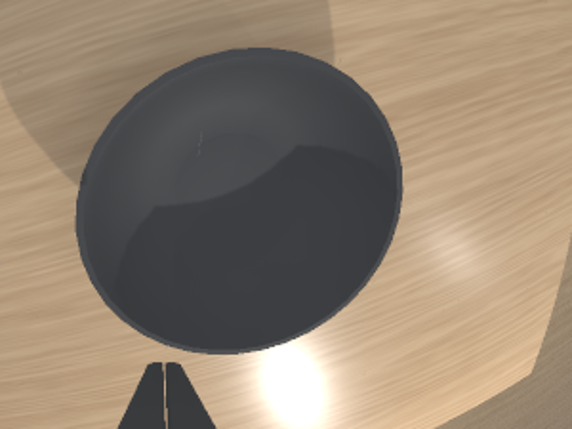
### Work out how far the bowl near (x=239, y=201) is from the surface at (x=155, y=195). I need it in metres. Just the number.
0.040

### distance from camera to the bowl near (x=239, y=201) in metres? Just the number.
0.210

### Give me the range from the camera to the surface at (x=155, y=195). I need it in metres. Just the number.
0.194

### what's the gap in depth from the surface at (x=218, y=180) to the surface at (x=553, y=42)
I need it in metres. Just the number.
0.041

